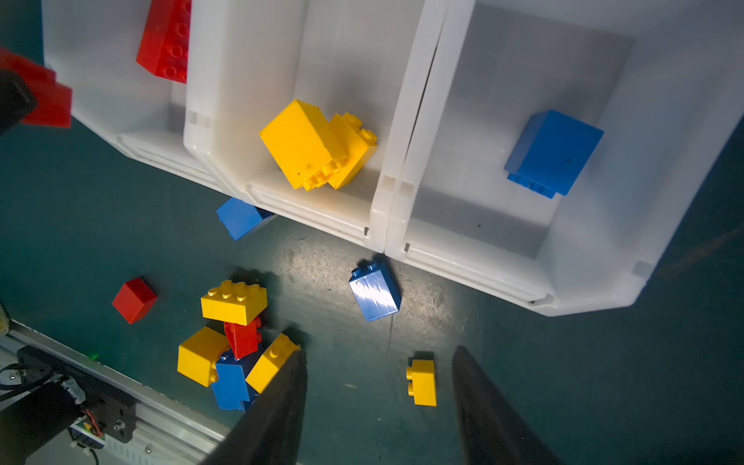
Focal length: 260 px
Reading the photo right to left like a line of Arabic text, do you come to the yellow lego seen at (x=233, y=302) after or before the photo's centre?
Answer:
after
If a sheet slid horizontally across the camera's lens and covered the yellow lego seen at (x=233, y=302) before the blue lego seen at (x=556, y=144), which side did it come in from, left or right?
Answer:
left
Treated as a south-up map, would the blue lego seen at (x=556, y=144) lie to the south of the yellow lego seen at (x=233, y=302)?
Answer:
yes
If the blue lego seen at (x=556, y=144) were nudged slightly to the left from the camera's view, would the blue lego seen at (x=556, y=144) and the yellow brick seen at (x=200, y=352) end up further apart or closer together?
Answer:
closer together
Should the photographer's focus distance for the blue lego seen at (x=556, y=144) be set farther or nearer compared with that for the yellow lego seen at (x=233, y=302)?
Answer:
nearer
